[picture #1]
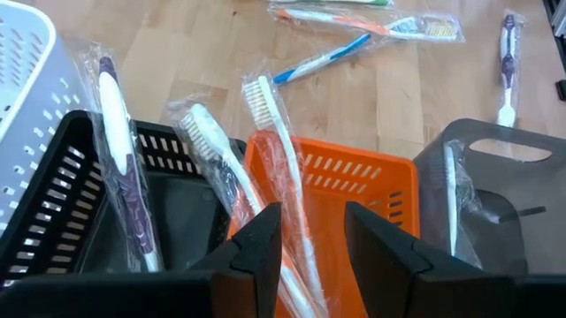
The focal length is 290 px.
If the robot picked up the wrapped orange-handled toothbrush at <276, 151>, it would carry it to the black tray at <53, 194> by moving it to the left in the frame.
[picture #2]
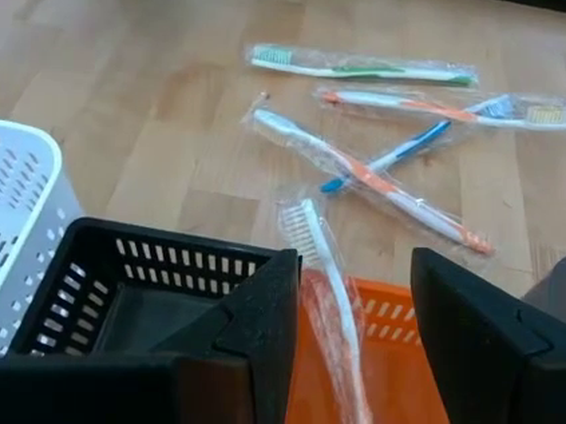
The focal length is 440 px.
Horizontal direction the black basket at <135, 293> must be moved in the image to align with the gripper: right.
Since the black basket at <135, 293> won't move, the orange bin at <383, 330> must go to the left in the image to meet it.
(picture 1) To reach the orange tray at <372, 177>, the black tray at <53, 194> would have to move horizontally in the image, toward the right.
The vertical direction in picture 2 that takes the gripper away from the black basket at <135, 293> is up.
